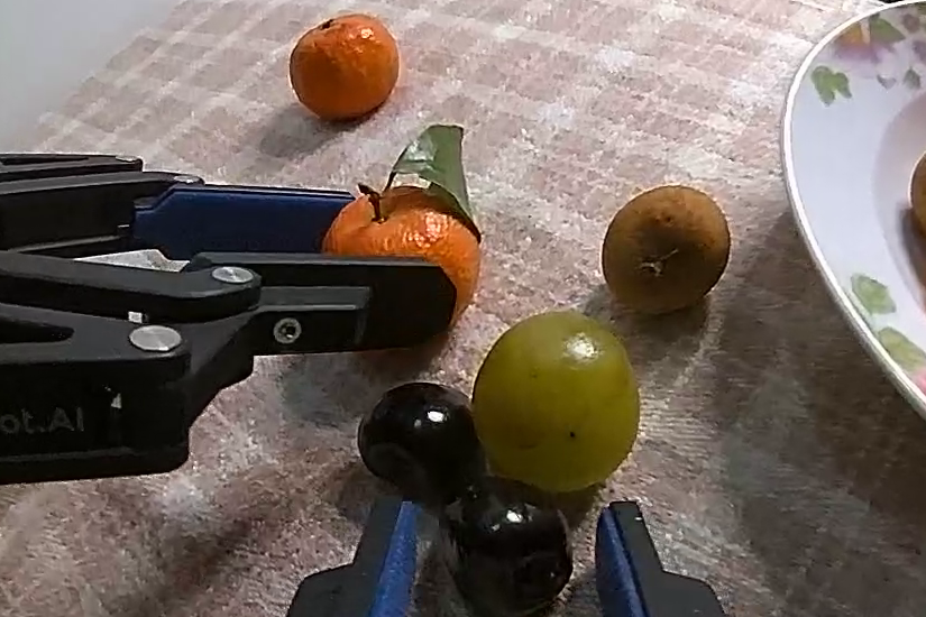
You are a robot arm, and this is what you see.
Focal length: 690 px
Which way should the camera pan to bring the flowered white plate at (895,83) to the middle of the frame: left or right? right
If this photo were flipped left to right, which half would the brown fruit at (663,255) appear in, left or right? left
